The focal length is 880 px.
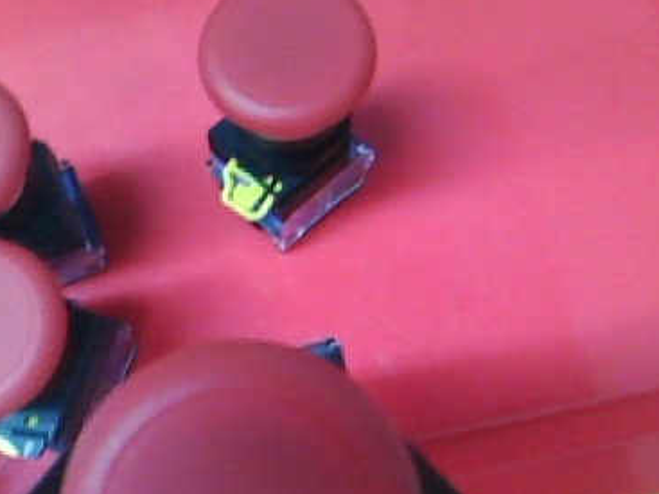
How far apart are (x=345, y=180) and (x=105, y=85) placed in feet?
0.279

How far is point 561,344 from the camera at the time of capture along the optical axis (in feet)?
0.819

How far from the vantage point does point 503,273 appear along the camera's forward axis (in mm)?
256

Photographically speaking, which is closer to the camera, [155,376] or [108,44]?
[155,376]

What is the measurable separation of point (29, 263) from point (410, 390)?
11.4 centimetres

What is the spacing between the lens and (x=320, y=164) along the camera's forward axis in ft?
0.730

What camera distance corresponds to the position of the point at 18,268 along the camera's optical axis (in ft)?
0.573

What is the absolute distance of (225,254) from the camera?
25.6 centimetres

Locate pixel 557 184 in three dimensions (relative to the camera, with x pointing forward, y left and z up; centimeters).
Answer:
(26.5, -6.5, 1.8)

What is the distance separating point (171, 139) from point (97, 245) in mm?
45

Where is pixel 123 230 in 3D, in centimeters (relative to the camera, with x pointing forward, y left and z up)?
(25.8, 6.1, 0.5)

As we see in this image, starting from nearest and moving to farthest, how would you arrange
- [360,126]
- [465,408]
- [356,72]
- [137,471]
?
[137,471] < [356,72] < [465,408] < [360,126]

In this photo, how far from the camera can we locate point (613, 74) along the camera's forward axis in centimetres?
27.6

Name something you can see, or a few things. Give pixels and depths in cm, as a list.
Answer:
- red tray (562, 126): 27.0 cm

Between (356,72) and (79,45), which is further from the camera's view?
(79,45)

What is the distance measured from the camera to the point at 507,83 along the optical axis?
274 mm

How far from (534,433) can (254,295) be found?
8.3 cm

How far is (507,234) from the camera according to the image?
0.260m
